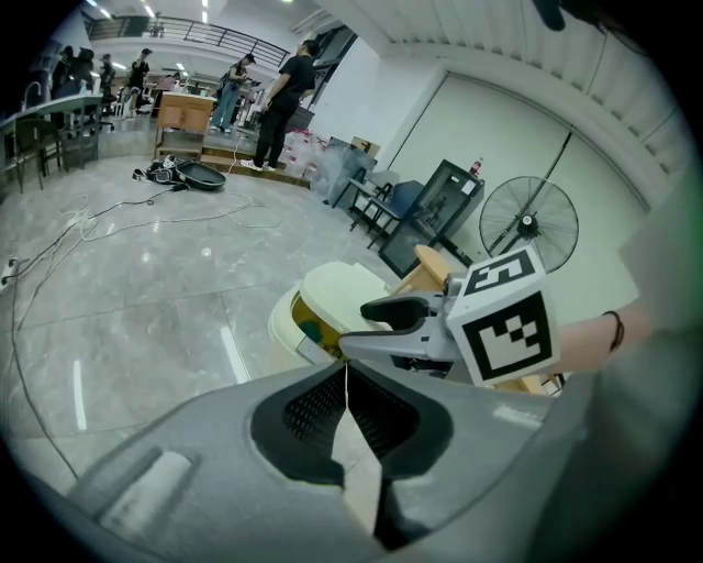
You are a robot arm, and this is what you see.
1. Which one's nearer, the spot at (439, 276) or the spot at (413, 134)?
The spot at (439, 276).
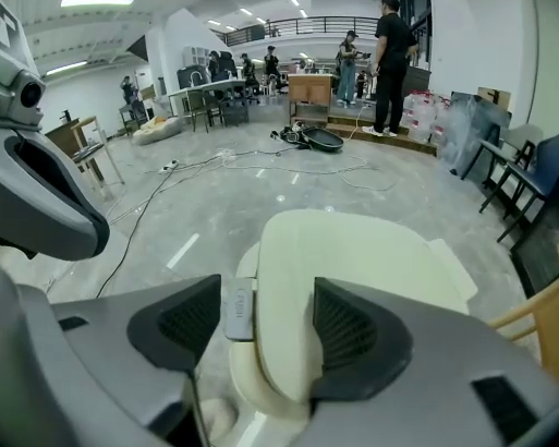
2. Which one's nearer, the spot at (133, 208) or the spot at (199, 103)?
The spot at (133, 208).
